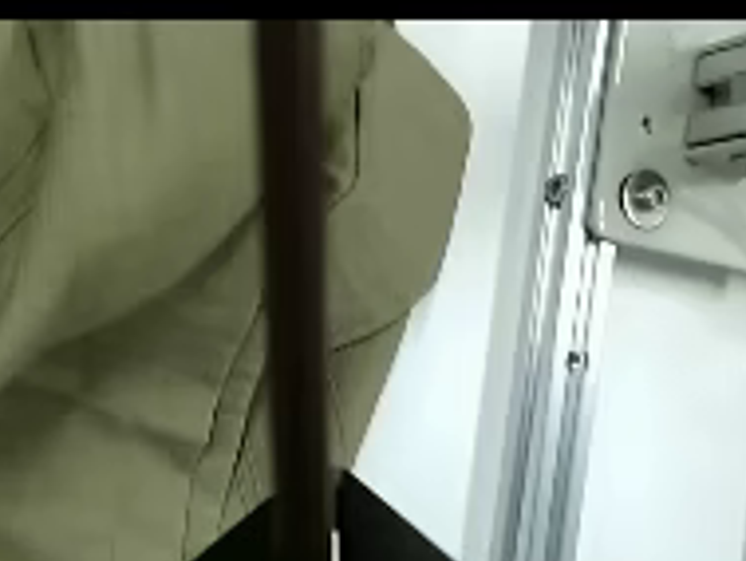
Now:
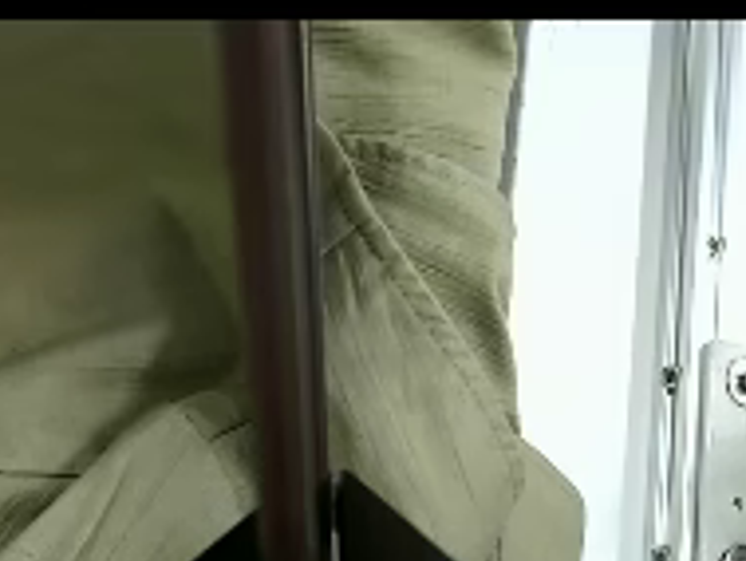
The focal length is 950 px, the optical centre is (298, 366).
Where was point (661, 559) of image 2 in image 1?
[556, 188]
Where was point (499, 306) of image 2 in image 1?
out of view
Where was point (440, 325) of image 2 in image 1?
out of view
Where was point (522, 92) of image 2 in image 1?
out of view
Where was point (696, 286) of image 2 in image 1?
out of view
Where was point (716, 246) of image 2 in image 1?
out of view
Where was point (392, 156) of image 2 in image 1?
out of view
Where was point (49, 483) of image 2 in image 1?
out of view
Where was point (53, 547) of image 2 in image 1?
out of view
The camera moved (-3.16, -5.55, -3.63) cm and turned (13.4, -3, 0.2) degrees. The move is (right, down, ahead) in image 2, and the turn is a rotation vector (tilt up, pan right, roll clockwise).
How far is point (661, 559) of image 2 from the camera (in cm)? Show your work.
In image 1: (556, 188)
Lens distortion: small
Without the rotation = (556, 188) rotated by (-13.4, 3, -0.2) degrees = (606, 410)
Shift in y = 410 − 559 = -149 px
Pixels from centre = 410 − 366 = 44 px
Depth = (focal length × move down − pixels from centre × move ahead) / shift = (950 × (-5.55) − 44 × (-3.63)) / (-149) = (-5272.5 − (-159.72)) / (-149) = -5112.78 / (-149) = 34.3 cm
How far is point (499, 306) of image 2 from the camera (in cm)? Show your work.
In image 1: out of view, so can't triangulate
Depth by eye ≈ 30.2 cm
